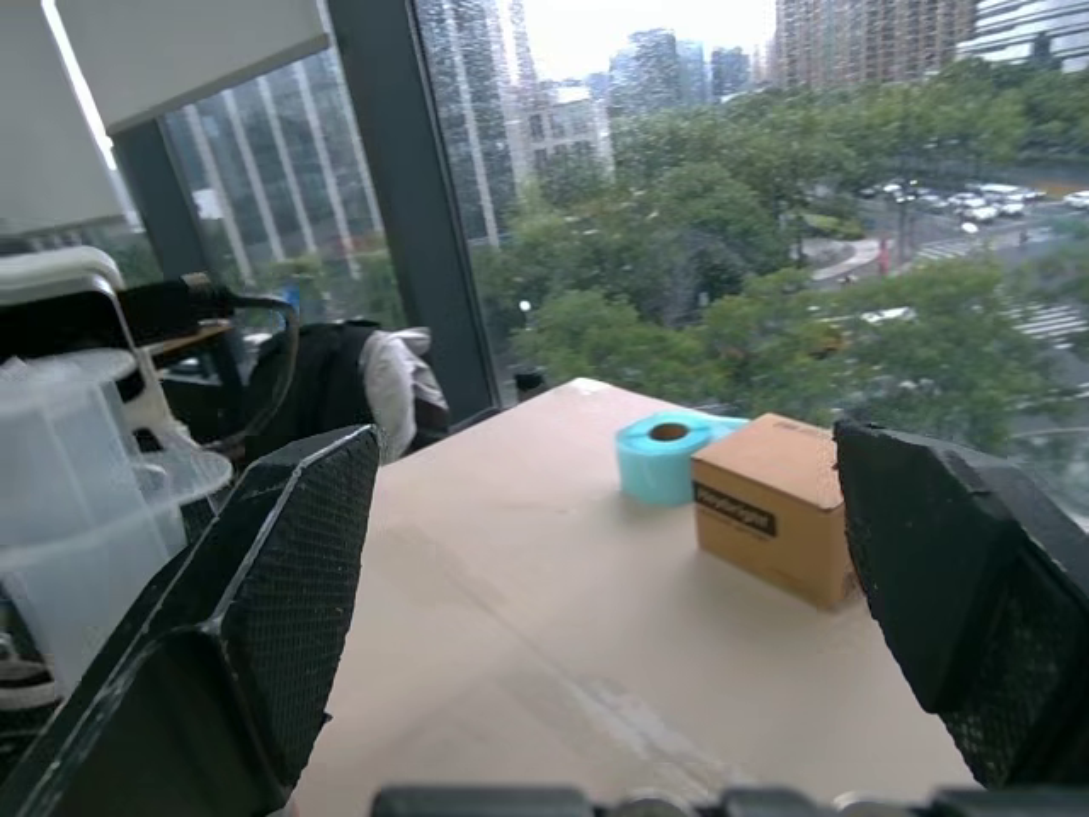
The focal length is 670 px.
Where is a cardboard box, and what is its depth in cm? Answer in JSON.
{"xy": [773, 506], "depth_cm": 46.6}
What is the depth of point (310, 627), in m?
0.075
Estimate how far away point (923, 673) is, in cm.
7.7
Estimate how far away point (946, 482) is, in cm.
7.4
